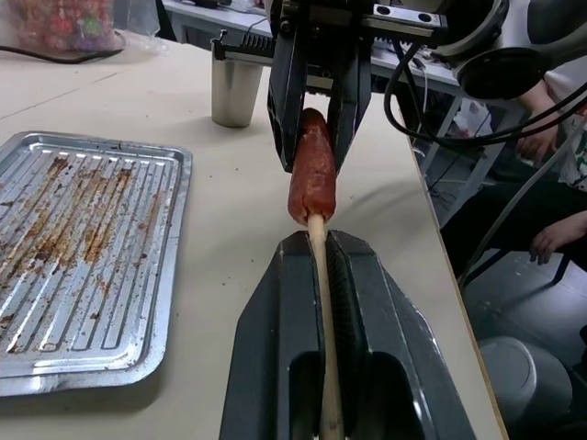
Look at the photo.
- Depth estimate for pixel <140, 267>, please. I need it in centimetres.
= 21.2
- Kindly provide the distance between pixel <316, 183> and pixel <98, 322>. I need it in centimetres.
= 13.8
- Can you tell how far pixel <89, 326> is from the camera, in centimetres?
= 17.6
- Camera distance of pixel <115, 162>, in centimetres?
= 30.0
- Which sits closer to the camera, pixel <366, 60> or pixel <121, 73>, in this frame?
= pixel <366, 60>
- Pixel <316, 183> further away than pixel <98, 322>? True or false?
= False.
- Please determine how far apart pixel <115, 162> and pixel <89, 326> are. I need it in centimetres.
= 16.6
